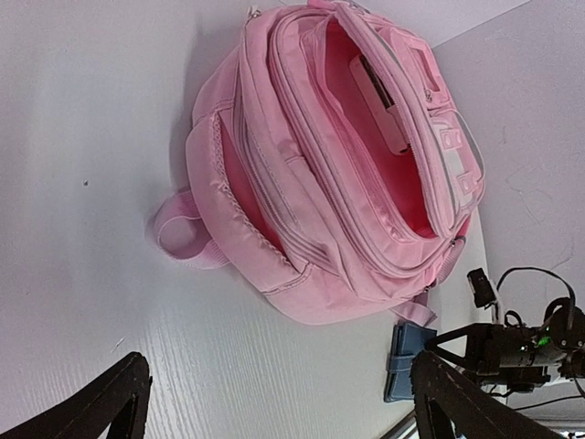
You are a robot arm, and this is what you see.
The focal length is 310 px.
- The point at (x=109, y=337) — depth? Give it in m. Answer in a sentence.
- The range from the camera to the point at (x=109, y=337) is 0.183 m.
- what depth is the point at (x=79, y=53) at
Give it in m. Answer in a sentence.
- Along the camera's viewing axis, the point at (x=79, y=53) is 0.202 m out.
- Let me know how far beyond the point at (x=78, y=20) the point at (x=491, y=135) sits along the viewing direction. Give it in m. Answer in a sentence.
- Along the optical axis, the point at (x=491, y=135) is offset behind the point at (x=78, y=20) by 0.441 m.
